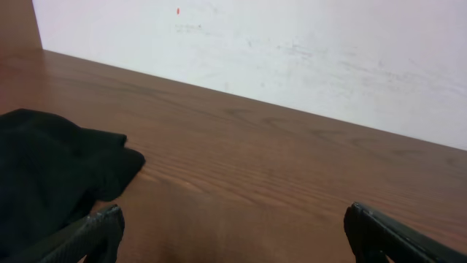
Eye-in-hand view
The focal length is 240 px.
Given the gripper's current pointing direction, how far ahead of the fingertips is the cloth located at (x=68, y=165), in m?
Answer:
0.140 m or so.
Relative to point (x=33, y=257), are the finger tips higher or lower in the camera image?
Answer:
The finger tips are higher in the camera image.
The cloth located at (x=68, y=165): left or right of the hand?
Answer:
Looks like left.
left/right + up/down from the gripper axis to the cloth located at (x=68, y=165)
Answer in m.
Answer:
Shift 0.179 m to the left and 0.072 m down.
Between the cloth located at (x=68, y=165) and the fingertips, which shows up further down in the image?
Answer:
The fingertips are further down in the image.
